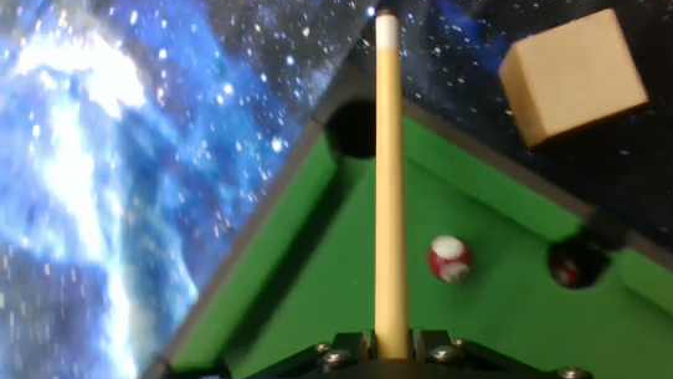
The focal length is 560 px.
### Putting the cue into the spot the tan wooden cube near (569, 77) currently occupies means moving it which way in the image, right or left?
Right

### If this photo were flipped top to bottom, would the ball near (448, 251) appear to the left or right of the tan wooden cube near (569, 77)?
Left

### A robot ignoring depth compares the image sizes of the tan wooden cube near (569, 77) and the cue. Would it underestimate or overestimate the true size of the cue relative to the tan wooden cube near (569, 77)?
Overestimate

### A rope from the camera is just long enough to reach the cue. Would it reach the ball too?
No

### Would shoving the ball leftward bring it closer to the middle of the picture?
Yes

